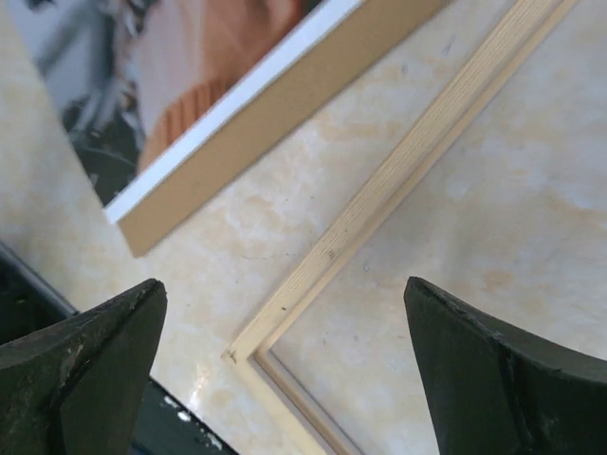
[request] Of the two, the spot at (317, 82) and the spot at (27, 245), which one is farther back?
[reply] I think the spot at (27, 245).
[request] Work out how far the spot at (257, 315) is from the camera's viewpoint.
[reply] It's roughly 267 mm from the lens.
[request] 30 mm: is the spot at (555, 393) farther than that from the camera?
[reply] Yes.
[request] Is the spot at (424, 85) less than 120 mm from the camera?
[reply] No.
